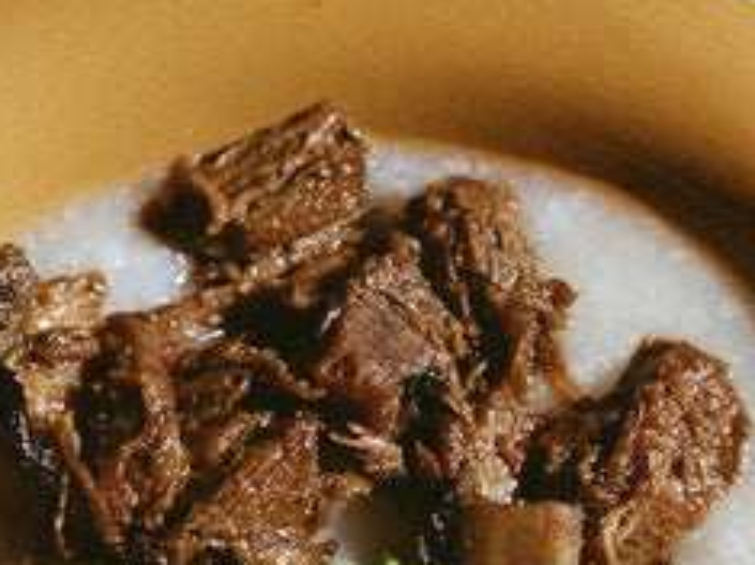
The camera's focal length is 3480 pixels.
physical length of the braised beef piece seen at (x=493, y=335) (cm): 5
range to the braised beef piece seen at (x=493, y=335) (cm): 55
